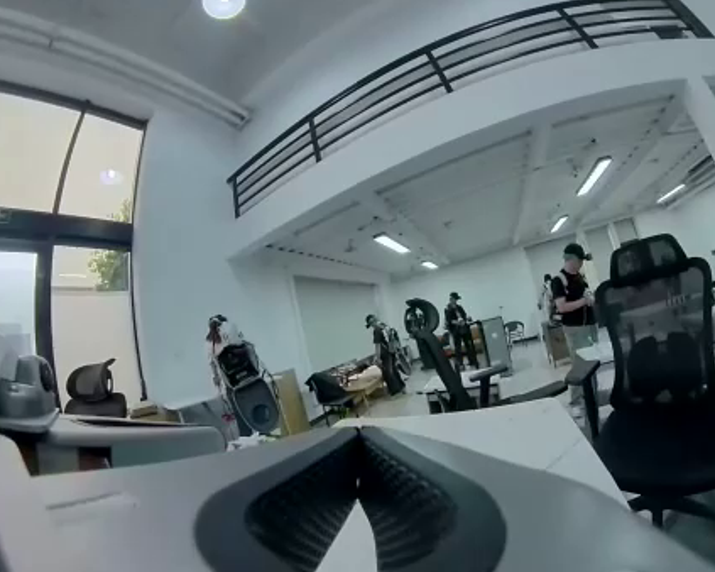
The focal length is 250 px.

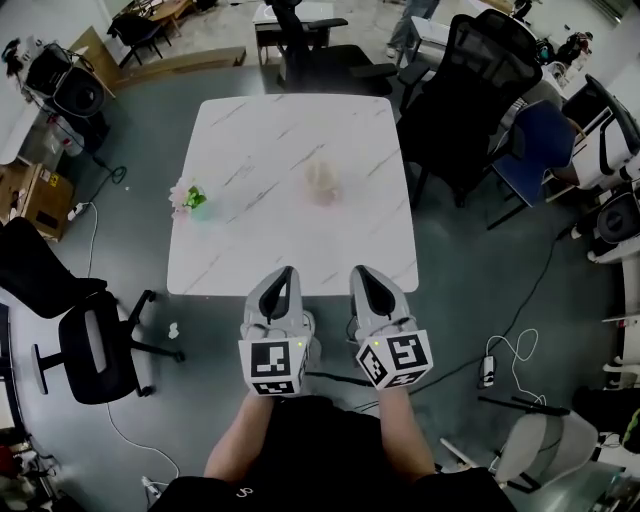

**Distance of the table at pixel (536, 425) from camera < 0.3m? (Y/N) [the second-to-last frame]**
N.

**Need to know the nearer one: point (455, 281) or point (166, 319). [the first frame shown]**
Point (166, 319).

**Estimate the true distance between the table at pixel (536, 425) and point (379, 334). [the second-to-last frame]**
3.81m.

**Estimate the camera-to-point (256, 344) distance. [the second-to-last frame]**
3.23m.

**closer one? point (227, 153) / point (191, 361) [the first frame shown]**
Point (191, 361).

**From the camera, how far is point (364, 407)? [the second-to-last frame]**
3.86m.

